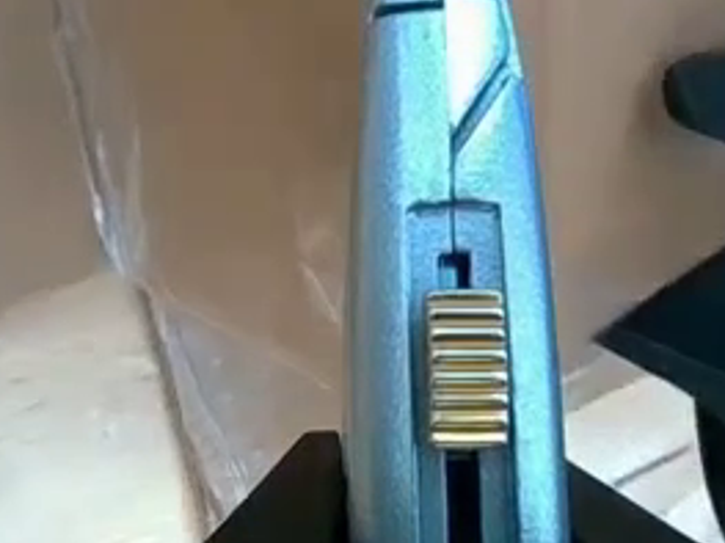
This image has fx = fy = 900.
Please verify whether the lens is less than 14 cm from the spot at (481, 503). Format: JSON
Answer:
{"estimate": true}
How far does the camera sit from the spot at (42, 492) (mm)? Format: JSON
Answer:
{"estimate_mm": 204}
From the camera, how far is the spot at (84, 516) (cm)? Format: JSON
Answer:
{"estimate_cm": 21.4}
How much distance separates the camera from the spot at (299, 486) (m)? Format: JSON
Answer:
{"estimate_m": 0.085}
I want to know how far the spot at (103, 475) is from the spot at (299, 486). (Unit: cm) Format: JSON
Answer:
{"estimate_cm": 14.5}
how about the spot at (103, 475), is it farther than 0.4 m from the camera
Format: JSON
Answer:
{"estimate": false}
